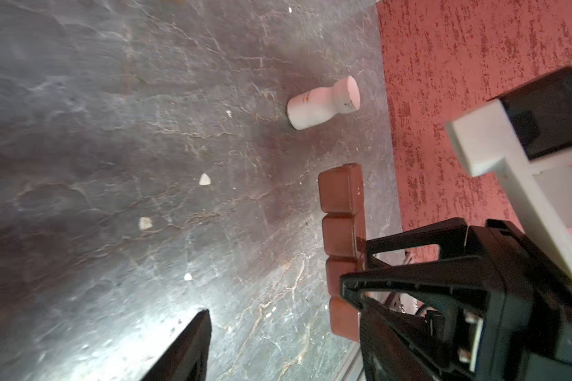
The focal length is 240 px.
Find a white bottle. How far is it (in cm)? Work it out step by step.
Position in the image: (312, 107)
Edge pixels: (288, 117), (358, 91)
Size in the image = sqrt((358 - 288)**2 + (117 - 91)**2) = 75 px
Real size ~ 7.6 cm
Depth = focal length * real size / size in the image = 240 * 7.6 / 75 = 24.3 cm
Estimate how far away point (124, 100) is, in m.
0.136
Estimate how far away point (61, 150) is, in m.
0.112
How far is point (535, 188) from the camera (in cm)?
10.4
